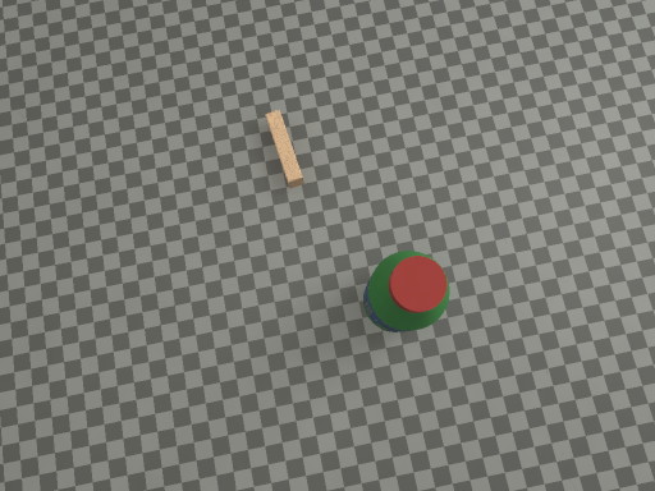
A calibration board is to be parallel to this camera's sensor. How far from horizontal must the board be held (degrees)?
11

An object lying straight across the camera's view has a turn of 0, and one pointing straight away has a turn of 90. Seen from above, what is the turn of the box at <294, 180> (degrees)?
71

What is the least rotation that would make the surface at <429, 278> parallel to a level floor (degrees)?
0

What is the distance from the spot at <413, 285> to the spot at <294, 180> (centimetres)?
15.1

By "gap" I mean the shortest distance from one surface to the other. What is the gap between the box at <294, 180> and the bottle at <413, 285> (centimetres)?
9.2

